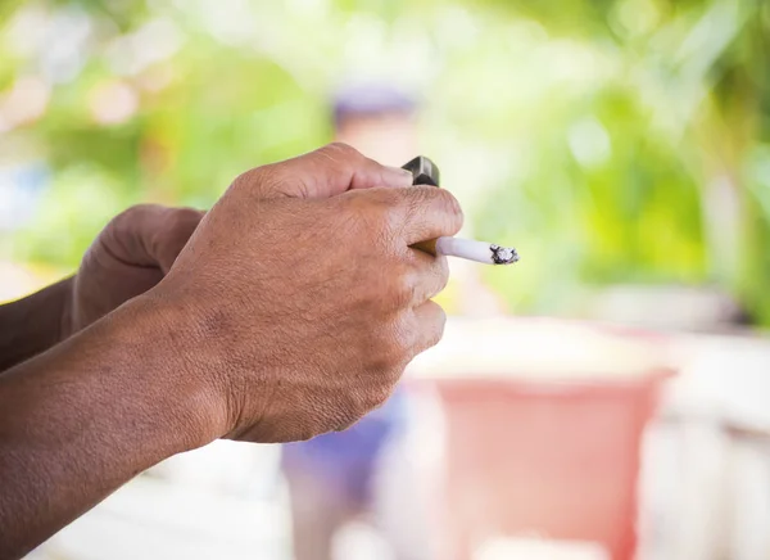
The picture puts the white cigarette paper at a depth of 18.9 inches.
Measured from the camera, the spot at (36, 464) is 16.0 inches away.
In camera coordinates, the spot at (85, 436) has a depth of 16.4 inches.
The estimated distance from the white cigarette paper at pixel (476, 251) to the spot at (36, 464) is 7.4 inches.
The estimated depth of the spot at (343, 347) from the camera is 18.3 inches.
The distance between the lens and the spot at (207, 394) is 17.2 inches.
